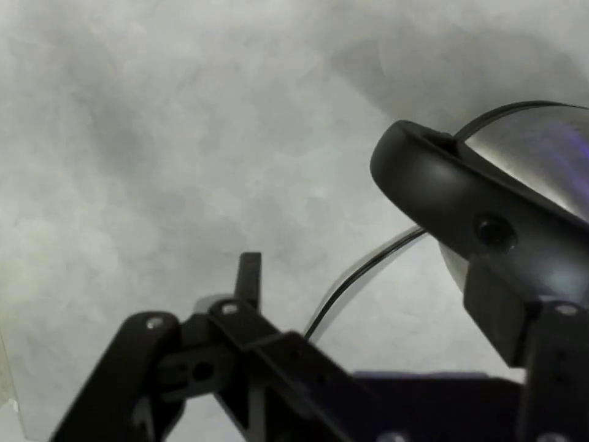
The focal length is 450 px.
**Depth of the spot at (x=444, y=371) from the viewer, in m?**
around 0.496 m

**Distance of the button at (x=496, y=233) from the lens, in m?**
around 0.204 m

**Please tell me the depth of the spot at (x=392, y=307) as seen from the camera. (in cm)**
around 48.6 cm

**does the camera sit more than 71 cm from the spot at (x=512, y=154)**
no

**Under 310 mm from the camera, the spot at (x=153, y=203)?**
no

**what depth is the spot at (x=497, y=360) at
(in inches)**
around 18.8 in

